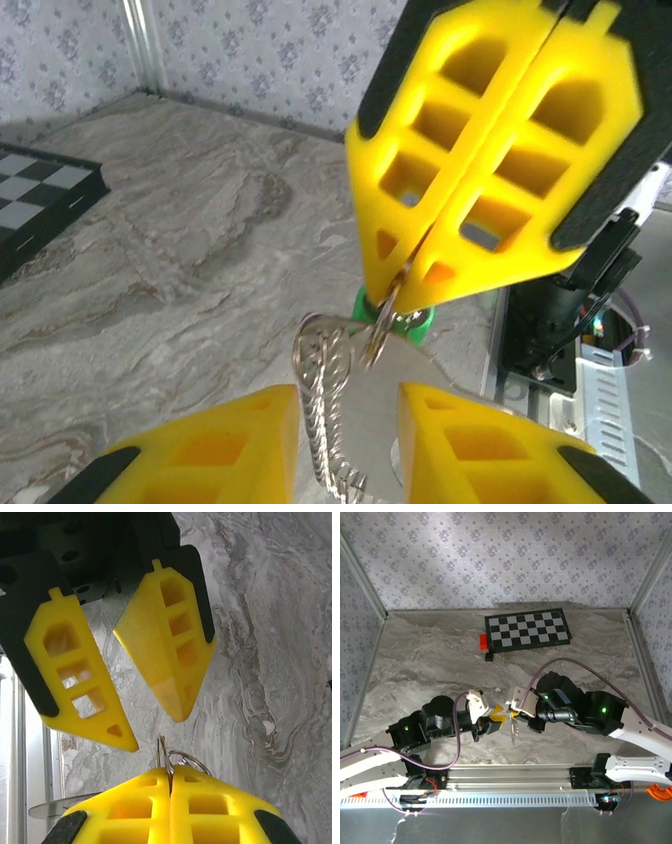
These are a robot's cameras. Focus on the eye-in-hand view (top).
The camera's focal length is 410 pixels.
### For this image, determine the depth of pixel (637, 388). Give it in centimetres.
38.9 centimetres

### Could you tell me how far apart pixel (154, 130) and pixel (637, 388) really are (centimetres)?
74.0 centimetres

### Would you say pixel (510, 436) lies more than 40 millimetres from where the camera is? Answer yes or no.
yes

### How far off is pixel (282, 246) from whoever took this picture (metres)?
0.499 metres

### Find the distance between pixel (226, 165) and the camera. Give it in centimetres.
62.1 centimetres

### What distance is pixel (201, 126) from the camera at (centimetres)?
70.3 centimetres

